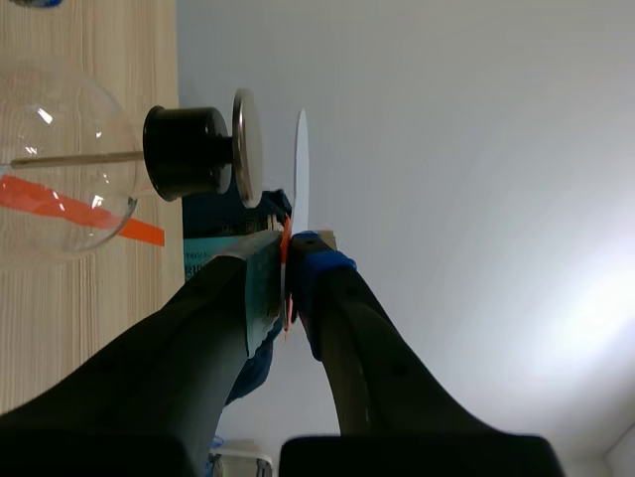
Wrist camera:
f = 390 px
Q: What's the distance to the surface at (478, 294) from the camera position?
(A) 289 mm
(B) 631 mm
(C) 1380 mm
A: C
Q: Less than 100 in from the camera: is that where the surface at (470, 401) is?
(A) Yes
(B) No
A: A
